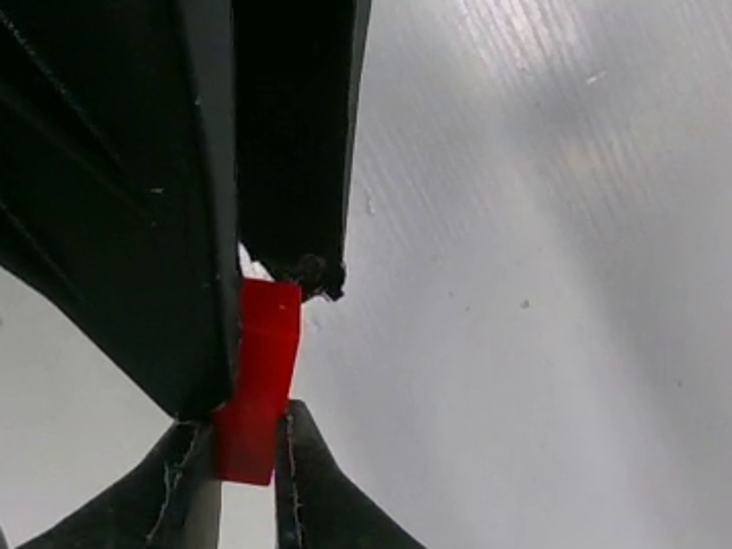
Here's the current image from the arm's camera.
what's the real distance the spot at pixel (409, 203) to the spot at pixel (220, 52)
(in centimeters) 25.0 cm
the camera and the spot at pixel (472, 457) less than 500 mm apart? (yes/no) yes
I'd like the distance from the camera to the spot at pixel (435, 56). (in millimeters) 339 mm
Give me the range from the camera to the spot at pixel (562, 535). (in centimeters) 33.0 cm
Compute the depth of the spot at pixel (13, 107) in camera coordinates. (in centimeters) 9.5 cm
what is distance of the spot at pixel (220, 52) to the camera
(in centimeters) 9.4 cm
